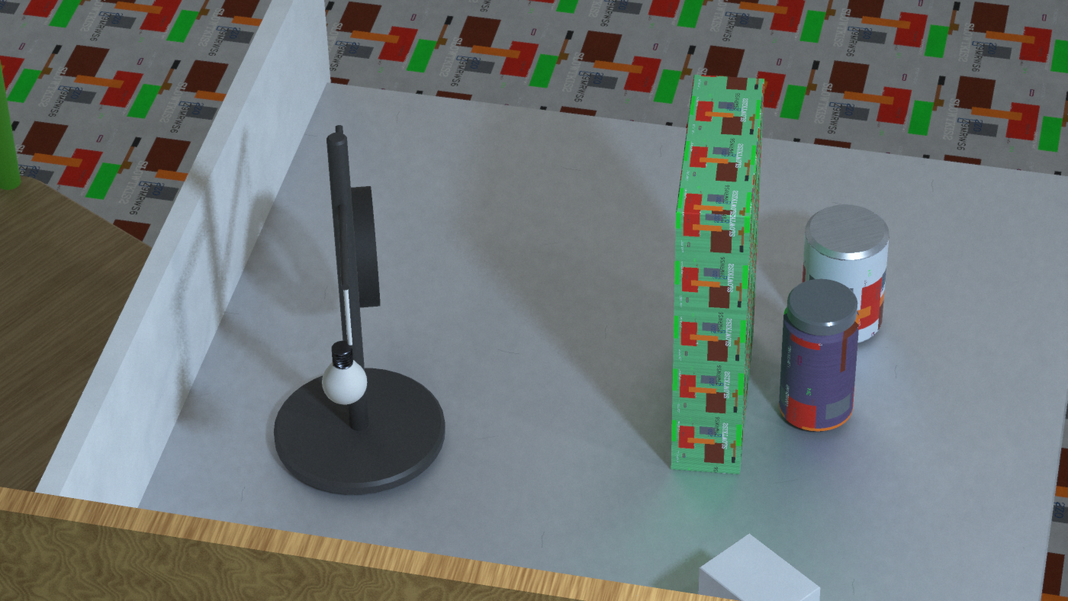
How far is the jar near x=818, y=355 from me, looking through this camera?
Options: 3.71 m | 2.56 m
2.56 m
Work out how far the jar near x=818, y=355 is from the point at x=634, y=14.
Options: 2.11 m | 1.29 m
2.11 m
Nearer to camera: the point at x=358, y=20, or the bulb near x=343, y=376?
Options: the bulb near x=343, y=376 | the point at x=358, y=20
the bulb near x=343, y=376
How far away from the viewer does the can near x=850, y=258 sit?
Options: 9.14 m | 4.91 m | 17.02 m | 2.63 m
2.63 m
What distance separates the point at x=596, y=357 from the camera?
Options: 5.47 m | 2.70 m | 11.06 m
2.70 m
How far are the bulb near x=343, y=376 and the can near x=850, y=258 from each other?
Options: 0.33 m | 0.49 m
0.49 m
What's the z-distance of the point at x=634, y=14 from the camera?
Options: 3.29 m | 4.62 m
4.62 m
please estimate depth for the point at x=739, y=207
Options: 8.18 m | 1.30 m | 2.40 m | 4.44 m
2.40 m
